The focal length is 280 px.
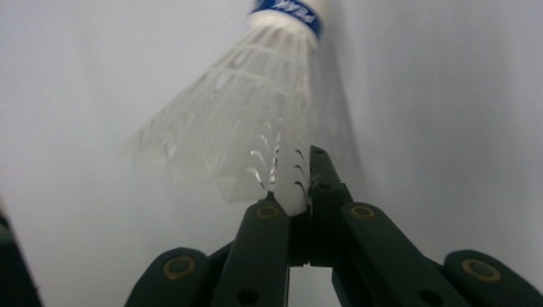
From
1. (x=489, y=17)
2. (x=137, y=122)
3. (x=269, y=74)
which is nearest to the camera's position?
(x=269, y=74)

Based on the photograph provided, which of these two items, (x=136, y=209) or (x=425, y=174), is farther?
(x=136, y=209)

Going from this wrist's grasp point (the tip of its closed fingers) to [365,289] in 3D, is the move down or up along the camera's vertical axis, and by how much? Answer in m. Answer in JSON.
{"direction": "down", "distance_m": 0.021}

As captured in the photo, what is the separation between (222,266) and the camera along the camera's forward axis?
0.062 m

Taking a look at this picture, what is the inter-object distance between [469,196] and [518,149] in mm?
28

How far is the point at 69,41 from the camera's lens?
0.455 feet

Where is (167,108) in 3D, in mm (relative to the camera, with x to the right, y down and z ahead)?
(-45, -19, 120)

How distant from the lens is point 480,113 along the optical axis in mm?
120

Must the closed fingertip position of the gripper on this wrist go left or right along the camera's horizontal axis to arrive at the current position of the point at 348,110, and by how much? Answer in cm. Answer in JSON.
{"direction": "right", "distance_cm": 2.7}

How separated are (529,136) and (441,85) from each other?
0.143ft

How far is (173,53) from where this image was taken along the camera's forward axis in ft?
0.435

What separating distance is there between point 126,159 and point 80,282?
0.084 meters

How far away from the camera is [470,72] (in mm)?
118

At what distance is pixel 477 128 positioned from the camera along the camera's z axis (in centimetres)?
12.1

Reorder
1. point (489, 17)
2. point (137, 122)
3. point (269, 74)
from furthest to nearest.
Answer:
point (137, 122) > point (489, 17) > point (269, 74)

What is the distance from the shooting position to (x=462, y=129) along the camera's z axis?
12.2 cm

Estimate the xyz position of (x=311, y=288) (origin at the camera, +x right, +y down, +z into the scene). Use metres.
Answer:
(0.021, 0.070, 0.143)

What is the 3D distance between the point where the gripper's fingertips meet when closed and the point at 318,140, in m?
0.026

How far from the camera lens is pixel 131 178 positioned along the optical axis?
0.147m

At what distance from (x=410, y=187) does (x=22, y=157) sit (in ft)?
0.674

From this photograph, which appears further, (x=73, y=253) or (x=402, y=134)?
(x=73, y=253)

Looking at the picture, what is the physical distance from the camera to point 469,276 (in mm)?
51

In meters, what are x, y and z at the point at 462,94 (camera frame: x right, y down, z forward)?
(0.083, -0.026, 0.120)

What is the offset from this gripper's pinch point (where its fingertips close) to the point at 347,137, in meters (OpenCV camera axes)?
(0.027, -0.014, 0.016)

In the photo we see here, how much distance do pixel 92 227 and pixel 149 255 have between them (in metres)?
0.036

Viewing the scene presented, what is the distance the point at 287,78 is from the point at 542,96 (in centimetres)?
11.9

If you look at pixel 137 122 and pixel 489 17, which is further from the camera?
pixel 137 122
